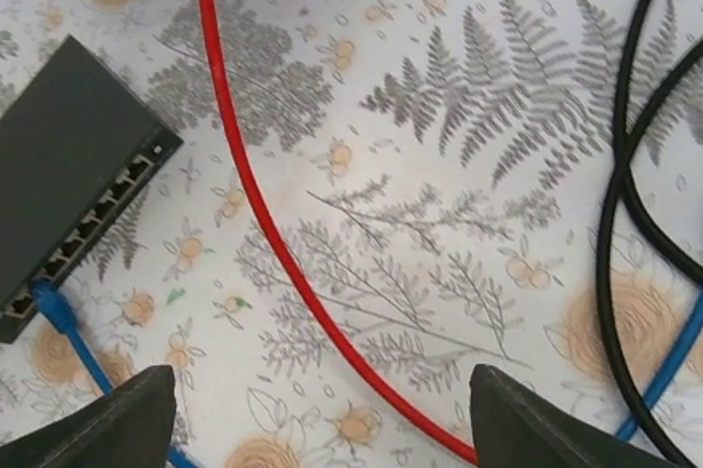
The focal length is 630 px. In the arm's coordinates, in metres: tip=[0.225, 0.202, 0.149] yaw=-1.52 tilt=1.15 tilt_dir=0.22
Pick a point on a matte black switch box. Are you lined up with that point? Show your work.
Matte black switch box: pixel (76, 148)
Spot straight below the gripper: (439, 416)
Offset right in the picture ~ -0.191 m
Offset up in the picture ~ 0.150 m
Picture right, in the arm's axes = (cos(yaw), sin(yaw)) = (cos(-1.52), sin(-1.52)) = (0.051, -0.999)
Picture up, in the arm's axes = (-sin(yaw), cos(yaw)) = (0.999, 0.051)
Move = offset right * picture right + offset up * picture up = -0.191 * (0.051, -0.999) + 0.150 * (0.999, 0.051) = (0.140, 0.198) m
Target = tip + move = (0.225, 0.202) + (0.140, 0.198) = (0.365, 0.400) m
Distance to move = sqrt(0.140**2 + 0.198**2) = 0.242 m
Lined up (within 0.02 m)? 0.242 >= 0.02, so no
